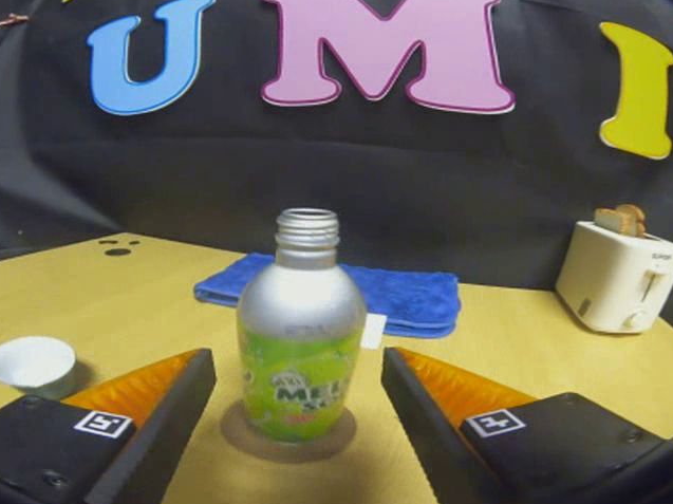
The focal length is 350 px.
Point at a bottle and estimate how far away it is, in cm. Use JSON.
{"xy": [299, 310], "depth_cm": 15.4}
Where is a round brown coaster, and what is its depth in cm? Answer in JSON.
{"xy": [242, 436], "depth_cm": 19.3}
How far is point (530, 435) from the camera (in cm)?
6.2
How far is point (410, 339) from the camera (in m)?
0.32
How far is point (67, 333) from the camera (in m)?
0.30
